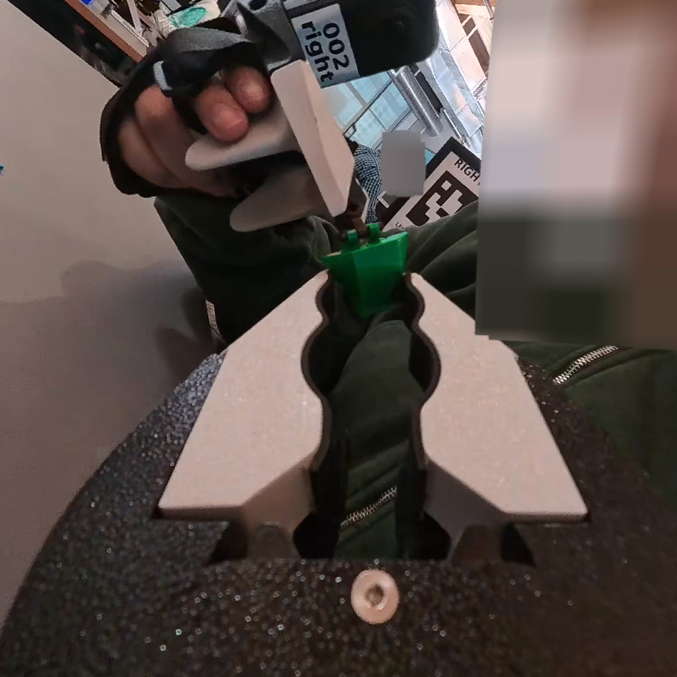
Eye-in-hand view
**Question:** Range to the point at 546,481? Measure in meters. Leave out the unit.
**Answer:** 0.066

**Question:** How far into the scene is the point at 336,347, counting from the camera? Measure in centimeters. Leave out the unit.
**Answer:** 38.9

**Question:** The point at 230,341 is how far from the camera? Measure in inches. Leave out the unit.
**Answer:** 14.2

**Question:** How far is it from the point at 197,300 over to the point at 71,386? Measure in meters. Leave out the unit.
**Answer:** 0.170

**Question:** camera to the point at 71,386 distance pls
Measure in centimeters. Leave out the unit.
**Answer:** 21.6

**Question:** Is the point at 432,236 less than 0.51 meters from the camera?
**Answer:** Yes.

